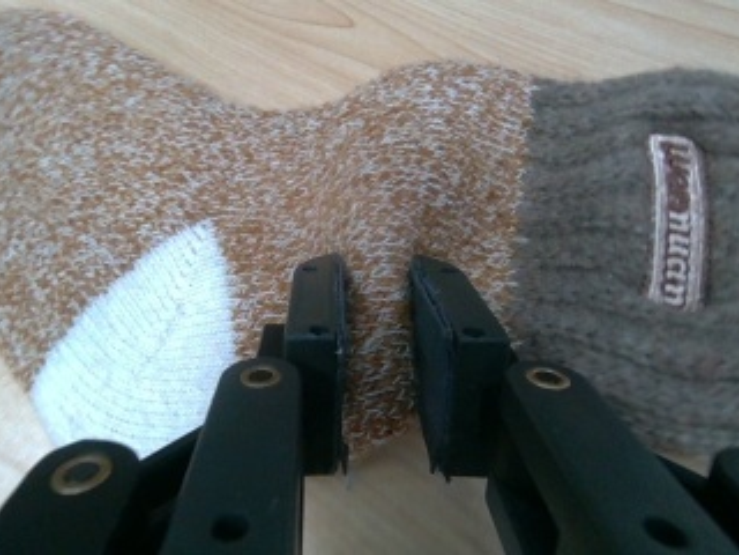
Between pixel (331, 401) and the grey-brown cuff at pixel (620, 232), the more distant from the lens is the grey-brown cuff at pixel (620, 232).
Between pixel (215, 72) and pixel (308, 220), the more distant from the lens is pixel (215, 72).
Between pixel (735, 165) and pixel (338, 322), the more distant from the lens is pixel (735, 165).
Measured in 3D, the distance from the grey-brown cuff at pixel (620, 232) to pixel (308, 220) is 6.1 cm.
